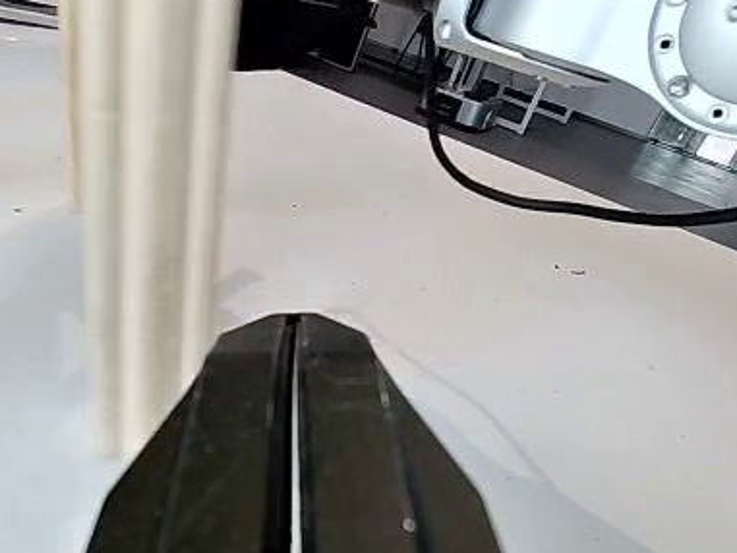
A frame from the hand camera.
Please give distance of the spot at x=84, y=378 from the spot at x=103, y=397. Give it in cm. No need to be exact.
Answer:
5 centimeters
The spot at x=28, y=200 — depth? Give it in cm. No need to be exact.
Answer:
29 centimeters
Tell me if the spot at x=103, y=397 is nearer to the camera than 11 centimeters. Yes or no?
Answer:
no
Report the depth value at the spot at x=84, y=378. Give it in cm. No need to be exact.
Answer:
20 centimeters
